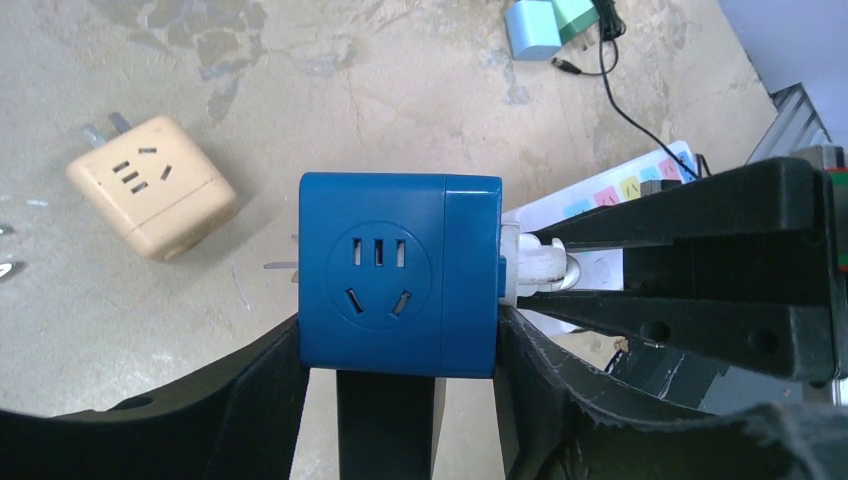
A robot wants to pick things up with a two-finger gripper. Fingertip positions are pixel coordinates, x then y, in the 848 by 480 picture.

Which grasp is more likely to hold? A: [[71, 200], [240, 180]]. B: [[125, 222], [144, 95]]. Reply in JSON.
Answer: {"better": "A", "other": "finger_hits_object"}

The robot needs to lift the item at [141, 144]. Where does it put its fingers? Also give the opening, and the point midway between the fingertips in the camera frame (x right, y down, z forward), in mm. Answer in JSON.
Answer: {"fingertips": [[96, 237], [226, 159]], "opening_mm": 79, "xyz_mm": [-151, -27, 242]}

